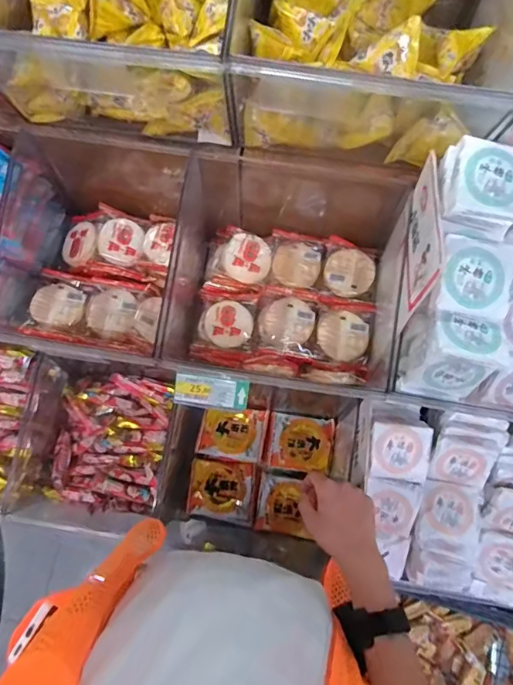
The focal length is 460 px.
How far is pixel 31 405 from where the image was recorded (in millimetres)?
740

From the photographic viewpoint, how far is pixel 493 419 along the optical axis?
66.3 cm

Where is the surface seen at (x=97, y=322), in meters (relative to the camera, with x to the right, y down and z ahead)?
(-0.237, -0.029, 0.680)

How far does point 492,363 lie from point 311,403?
0.460 m

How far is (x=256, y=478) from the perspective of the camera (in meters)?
0.886

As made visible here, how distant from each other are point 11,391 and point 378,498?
61.8 centimetres

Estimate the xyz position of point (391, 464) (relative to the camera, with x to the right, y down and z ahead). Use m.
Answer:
(0.193, 0.174, 0.653)

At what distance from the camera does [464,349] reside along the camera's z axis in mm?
499

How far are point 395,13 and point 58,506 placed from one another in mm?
918

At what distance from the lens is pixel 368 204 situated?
73.9 cm

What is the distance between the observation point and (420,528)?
2.155 feet

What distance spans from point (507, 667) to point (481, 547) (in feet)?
1.744

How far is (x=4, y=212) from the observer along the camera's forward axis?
60.4cm

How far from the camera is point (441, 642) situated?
966mm

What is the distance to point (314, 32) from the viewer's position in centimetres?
56.9

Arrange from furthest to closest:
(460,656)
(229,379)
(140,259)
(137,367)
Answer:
(460,656), (137,367), (140,259), (229,379)

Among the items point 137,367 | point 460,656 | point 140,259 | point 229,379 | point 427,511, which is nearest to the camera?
point 229,379

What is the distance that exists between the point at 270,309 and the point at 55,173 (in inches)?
15.44

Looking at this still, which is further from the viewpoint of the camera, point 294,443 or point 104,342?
point 294,443

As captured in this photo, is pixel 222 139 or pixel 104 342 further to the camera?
pixel 104 342

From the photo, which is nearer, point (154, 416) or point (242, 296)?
point (242, 296)

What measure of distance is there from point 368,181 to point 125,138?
34.4 cm

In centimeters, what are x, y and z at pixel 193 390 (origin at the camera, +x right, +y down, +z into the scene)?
(-8.0, 6.1, 58.0)
